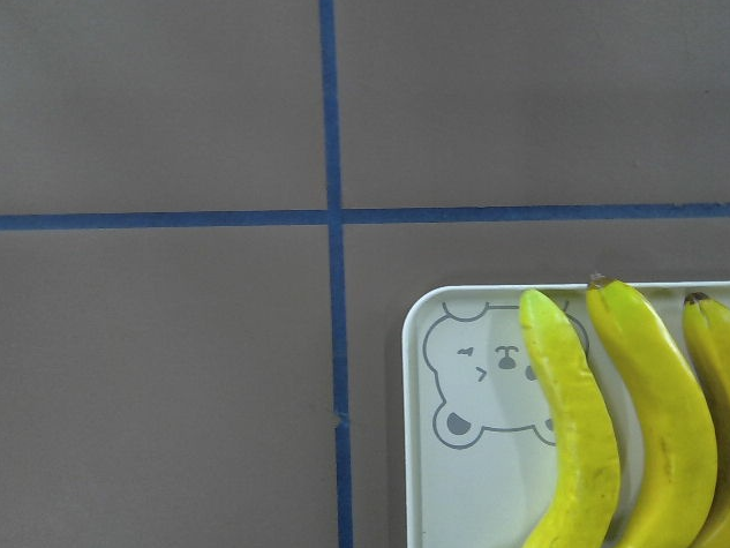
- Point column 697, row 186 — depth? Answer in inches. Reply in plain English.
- Along the camera's viewing axis, point column 697, row 186 is 14.6 inches out.
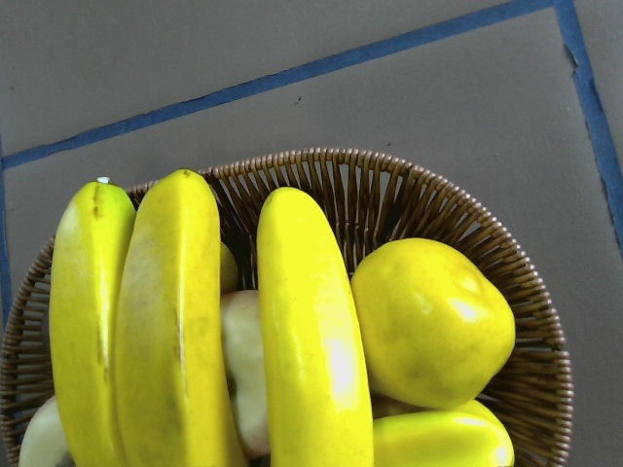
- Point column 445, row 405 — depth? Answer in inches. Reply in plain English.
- Along the camera's viewing axis, point column 445, row 405 is 7.4 inches out.
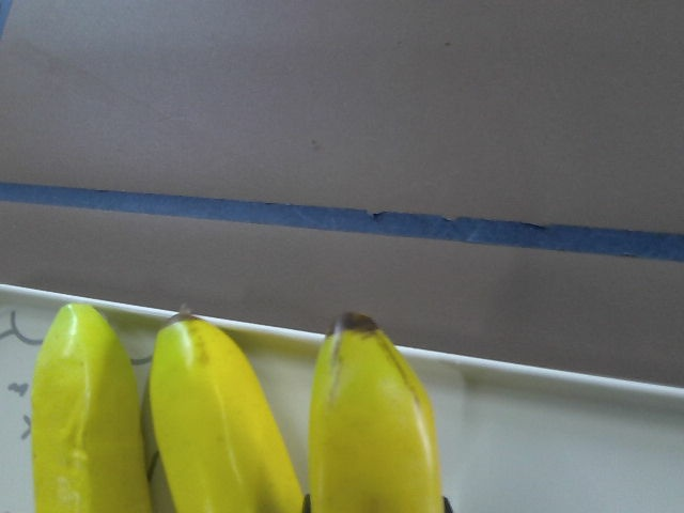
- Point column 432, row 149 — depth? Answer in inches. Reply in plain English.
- Along the camera's viewing axis, point column 432, row 149 is 8.0 inches out.
